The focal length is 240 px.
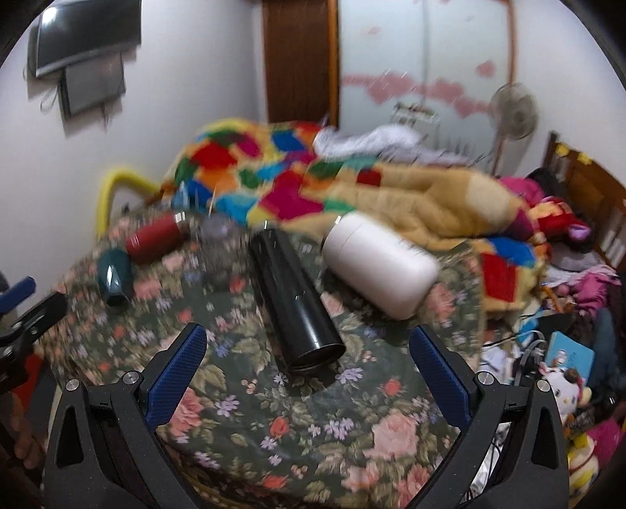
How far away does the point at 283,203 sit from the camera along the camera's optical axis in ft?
2.000

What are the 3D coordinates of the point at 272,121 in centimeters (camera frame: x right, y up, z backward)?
(-39.2, 165.1, -256.9)

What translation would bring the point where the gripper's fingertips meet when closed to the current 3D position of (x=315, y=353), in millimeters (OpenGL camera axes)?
(8, -51, -83)

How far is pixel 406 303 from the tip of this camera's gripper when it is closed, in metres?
0.148

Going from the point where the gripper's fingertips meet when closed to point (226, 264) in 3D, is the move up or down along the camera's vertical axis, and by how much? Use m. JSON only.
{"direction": "up", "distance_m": 0.029}

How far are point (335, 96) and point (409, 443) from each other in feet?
7.048

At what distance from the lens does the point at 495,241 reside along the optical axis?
18.72 inches

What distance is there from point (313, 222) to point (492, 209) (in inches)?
18.18

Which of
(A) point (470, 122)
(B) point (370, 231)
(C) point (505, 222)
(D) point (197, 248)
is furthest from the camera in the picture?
(A) point (470, 122)

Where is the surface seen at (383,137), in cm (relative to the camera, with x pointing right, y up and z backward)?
(30.7, 48.1, -83.7)

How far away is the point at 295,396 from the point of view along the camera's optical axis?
0.225 m

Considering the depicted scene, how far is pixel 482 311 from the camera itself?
319 mm

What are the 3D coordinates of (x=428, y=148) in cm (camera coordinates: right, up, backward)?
(88.8, 79.6, -146.0)

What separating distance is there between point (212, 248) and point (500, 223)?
0.657 meters

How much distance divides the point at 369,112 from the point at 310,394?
82.47 inches

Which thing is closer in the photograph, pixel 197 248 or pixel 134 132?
pixel 197 248

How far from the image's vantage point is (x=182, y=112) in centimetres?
141.0

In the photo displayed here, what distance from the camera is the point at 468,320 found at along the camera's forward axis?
0.318 m

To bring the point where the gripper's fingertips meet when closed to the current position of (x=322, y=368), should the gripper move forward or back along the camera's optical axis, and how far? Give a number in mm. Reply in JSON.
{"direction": "forward", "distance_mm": 117}

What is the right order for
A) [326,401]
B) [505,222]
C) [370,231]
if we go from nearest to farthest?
[326,401] < [370,231] < [505,222]

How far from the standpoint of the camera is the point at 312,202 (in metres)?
0.648

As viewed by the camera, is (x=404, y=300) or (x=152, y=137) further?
(x=152, y=137)

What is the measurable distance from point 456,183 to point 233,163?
69.3 centimetres

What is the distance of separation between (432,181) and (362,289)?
46.3 centimetres

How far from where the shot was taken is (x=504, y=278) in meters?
0.409

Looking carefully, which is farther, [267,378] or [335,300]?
[335,300]

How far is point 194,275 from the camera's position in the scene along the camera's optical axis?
0.352m
